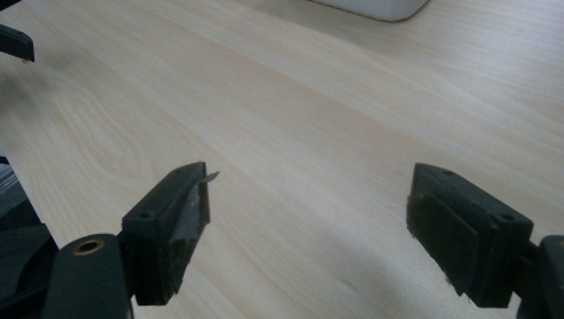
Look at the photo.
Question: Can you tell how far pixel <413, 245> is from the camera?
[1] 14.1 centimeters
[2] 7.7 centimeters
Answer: 1

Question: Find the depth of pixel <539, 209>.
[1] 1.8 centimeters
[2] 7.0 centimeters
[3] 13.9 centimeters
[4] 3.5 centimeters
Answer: 3

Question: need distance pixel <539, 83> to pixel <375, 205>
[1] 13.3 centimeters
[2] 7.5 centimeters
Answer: 1

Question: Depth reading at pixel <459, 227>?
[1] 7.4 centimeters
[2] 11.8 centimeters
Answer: 1

